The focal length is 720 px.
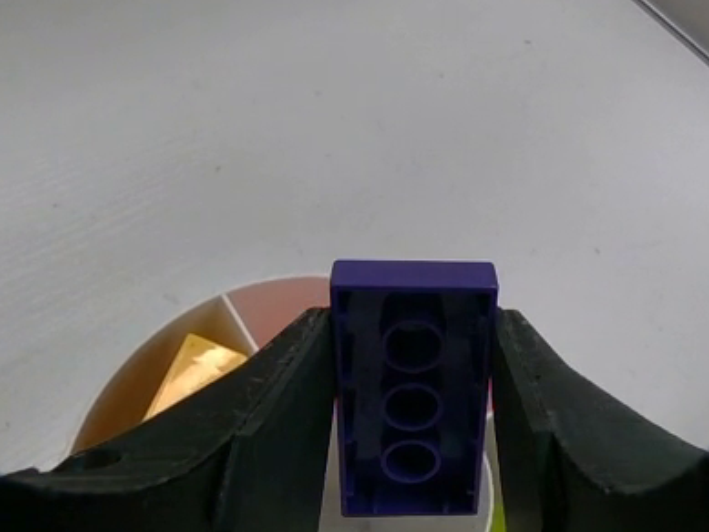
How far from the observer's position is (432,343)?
0.452 ft

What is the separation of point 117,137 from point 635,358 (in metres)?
0.293

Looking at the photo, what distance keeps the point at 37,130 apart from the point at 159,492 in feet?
1.078

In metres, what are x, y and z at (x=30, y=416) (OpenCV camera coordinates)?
(-0.119, 0.055, 0.279)

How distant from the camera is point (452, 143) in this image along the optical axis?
1.415 ft

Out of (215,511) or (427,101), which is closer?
(215,511)

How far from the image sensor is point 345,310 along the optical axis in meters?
0.135

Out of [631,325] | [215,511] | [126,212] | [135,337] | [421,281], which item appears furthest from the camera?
[631,325]

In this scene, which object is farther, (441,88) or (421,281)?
(441,88)

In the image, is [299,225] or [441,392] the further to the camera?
[299,225]

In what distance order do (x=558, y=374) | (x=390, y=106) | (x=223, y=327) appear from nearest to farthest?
(x=558, y=374)
(x=223, y=327)
(x=390, y=106)

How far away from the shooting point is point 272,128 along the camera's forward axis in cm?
39.3

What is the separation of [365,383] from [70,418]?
18.0 cm

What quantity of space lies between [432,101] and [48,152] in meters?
0.222

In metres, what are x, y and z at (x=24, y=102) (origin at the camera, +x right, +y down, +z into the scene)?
(-0.155, -0.078, 0.355)

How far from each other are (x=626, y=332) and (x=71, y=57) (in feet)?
1.084

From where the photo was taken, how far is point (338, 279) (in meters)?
0.133

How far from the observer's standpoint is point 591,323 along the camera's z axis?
386mm

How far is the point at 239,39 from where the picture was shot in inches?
16.70

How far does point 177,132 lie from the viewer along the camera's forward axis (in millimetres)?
373

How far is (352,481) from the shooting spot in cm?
15.3

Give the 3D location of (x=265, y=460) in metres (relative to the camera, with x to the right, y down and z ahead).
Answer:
(-0.011, 0.023, 0.089)

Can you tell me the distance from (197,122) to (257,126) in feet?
0.102
